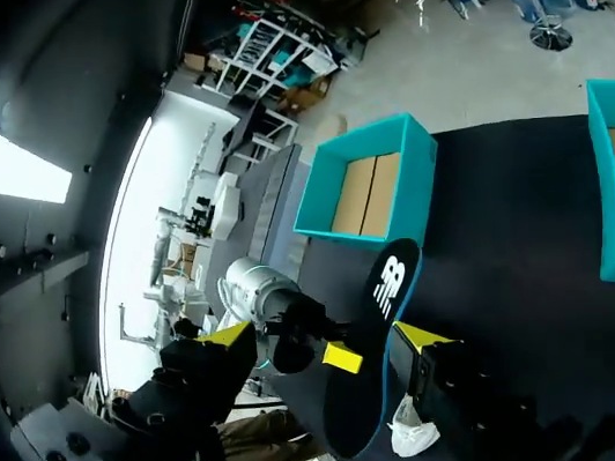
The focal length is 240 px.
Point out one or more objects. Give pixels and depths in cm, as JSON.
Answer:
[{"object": "black blue-edged insole", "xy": [370, 357], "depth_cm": 20.6}]

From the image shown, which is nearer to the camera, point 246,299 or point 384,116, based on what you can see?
point 246,299

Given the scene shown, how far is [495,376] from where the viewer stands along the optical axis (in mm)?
281

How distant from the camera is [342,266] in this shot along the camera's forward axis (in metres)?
0.727

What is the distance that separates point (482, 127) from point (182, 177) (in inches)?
181.61

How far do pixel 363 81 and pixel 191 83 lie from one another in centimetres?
353.1

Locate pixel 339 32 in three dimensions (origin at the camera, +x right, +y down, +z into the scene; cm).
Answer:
(36.2, -262.6, 241.3)

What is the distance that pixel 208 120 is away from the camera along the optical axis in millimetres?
4172

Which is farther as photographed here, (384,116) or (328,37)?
(328,37)

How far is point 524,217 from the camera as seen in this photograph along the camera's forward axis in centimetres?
32.0

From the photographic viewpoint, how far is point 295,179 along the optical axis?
1372mm

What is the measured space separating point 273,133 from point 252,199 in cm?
276.2

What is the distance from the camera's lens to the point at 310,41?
250.1 cm

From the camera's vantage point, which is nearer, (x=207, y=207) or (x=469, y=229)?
(x=469, y=229)

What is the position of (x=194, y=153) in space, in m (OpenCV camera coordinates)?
(-2.156, -1.468, 4.109)

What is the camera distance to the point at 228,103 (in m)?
3.982

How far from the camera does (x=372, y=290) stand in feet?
0.759

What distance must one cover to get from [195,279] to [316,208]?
12.240ft
